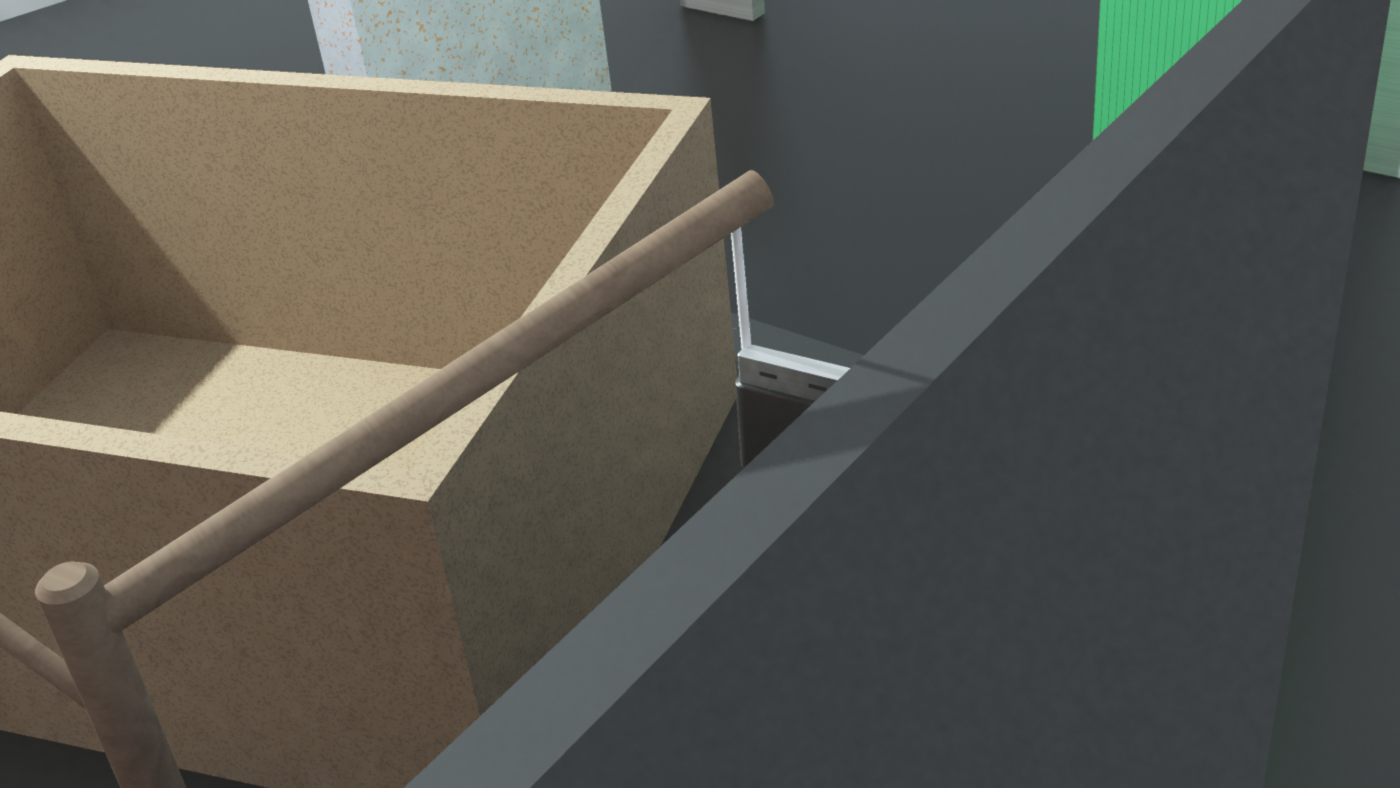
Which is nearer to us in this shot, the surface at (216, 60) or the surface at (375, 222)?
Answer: the surface at (375, 222)
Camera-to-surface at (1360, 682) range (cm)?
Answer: roughly 157.5cm
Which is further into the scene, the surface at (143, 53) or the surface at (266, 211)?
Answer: the surface at (143, 53)
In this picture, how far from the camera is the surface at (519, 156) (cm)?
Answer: roughly 79.9cm
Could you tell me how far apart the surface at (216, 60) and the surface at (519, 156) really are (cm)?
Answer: roughly 247.7cm
